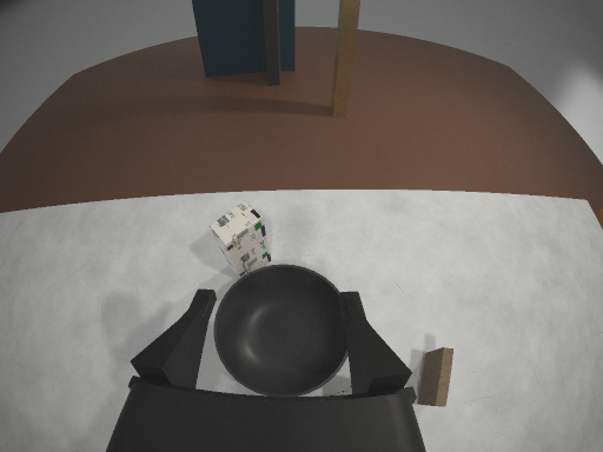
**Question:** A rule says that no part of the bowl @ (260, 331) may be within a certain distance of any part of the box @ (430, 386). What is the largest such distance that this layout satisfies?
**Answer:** Approximately 9.7cm.

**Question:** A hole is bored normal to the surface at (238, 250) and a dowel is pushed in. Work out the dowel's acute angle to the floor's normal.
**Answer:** Approximately 90°.

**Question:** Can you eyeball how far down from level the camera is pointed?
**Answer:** Approximately 56°.

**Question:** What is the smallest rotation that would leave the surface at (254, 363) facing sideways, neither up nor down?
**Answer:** Approximately 50°.

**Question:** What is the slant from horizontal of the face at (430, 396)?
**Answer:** Approximately 89°.

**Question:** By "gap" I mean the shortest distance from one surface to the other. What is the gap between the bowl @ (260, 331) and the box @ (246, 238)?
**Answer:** Approximately 1.2cm.

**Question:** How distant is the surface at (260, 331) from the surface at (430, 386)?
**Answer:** Approximately 19.3cm.

